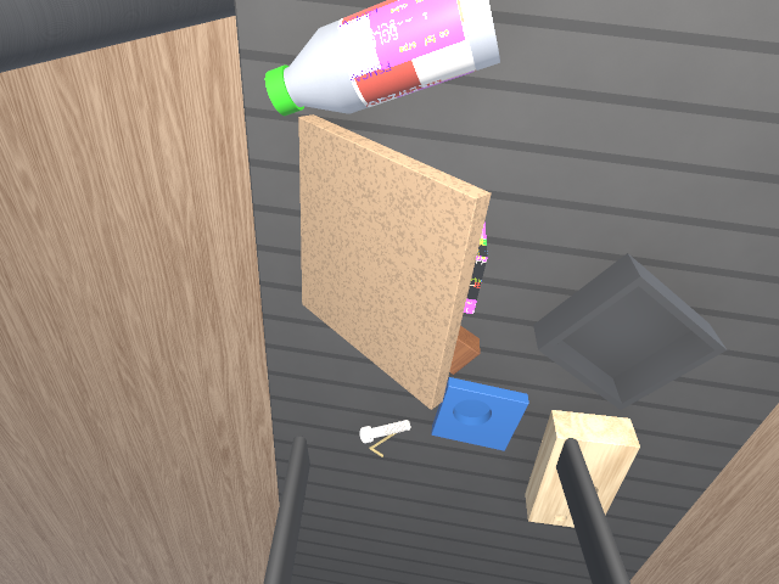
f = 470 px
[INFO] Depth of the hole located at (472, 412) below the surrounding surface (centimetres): 1.1
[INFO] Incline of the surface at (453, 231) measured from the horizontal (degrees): 38
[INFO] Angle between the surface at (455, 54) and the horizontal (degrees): 24
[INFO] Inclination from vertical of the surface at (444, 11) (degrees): 64
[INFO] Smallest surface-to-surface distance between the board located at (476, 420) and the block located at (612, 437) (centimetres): 3.1
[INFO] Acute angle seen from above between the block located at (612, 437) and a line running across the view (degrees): 89
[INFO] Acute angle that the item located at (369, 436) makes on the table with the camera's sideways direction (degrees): 27
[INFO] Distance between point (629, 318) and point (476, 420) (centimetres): 19.4
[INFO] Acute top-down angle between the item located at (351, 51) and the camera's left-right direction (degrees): 19
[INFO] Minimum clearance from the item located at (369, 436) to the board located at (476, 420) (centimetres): 2.4
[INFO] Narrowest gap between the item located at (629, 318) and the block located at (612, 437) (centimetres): 4.8
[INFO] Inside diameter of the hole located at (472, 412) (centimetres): 4.1
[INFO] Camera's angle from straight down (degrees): 36
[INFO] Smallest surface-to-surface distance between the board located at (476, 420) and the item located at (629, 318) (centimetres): 6.8
